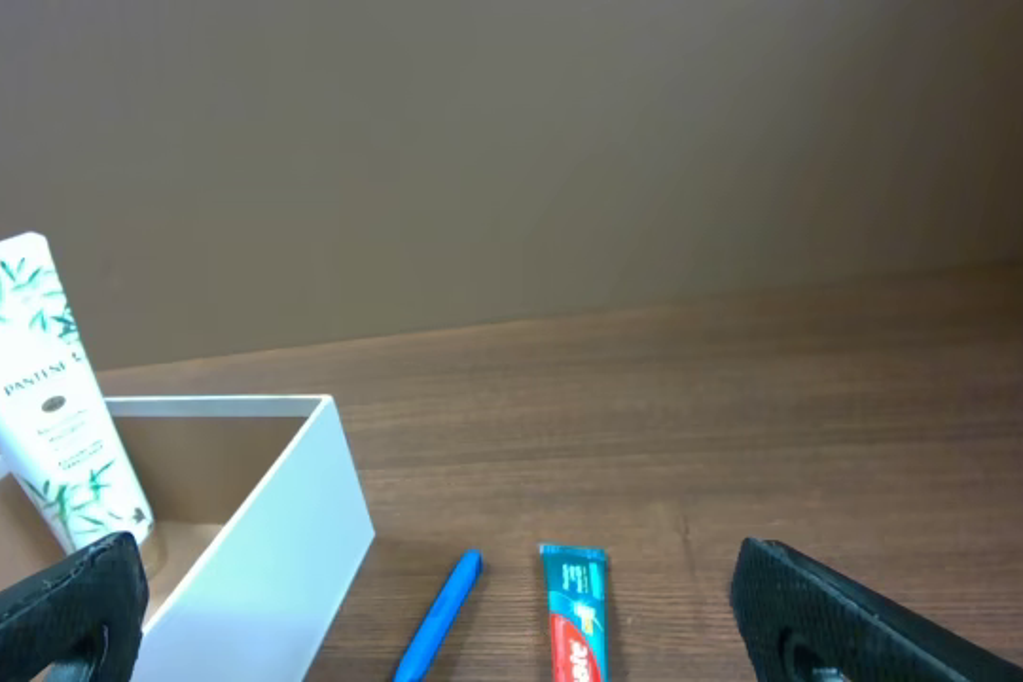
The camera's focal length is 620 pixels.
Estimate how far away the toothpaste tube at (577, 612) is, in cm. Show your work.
Actual size ≈ 2.6 cm
Endpoints: (549, 613), (604, 612)
Size in the image = sqrt((604 - 549)^2 + (613 - 612)^2) = 55 px
Depth = focal length * actual size / size in the image = 620 * 2.6 / 55 = 29.3 cm
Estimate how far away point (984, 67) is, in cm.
48.4
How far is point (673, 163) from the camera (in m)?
0.542
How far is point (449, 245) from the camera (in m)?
0.597
